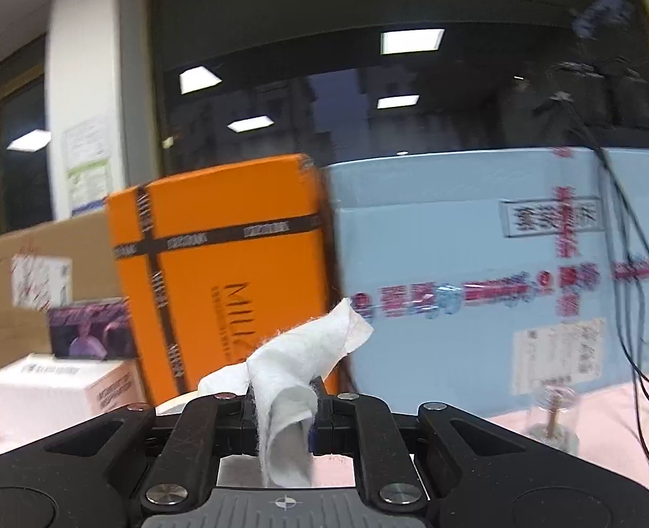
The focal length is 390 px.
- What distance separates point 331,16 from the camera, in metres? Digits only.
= 2.17
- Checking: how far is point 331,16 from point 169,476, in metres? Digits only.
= 2.66
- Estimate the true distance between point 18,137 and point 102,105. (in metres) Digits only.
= 1.32
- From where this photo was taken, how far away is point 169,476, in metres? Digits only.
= 0.06
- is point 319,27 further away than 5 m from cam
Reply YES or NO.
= NO
